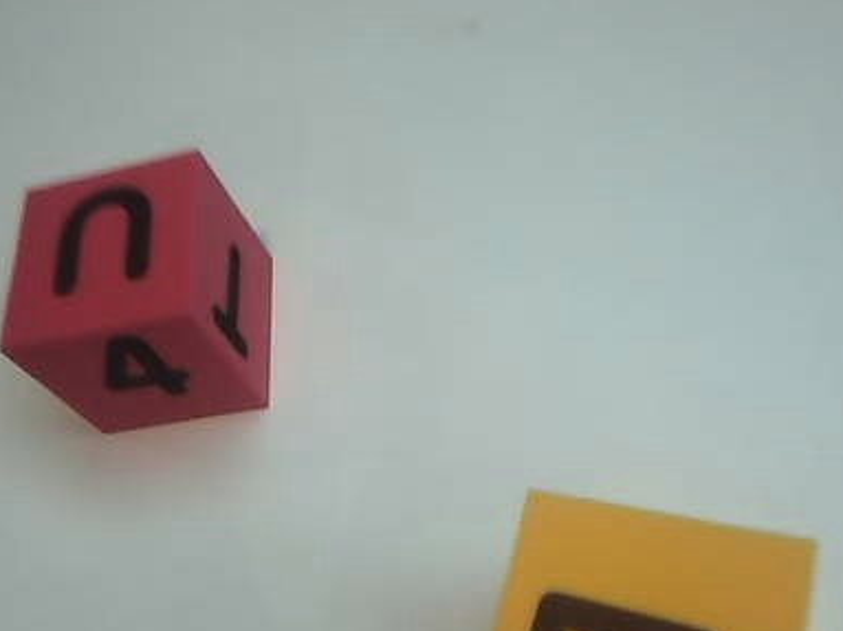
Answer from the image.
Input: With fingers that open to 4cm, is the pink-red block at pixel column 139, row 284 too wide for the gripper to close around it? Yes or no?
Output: yes
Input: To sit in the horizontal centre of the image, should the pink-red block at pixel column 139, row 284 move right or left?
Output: right
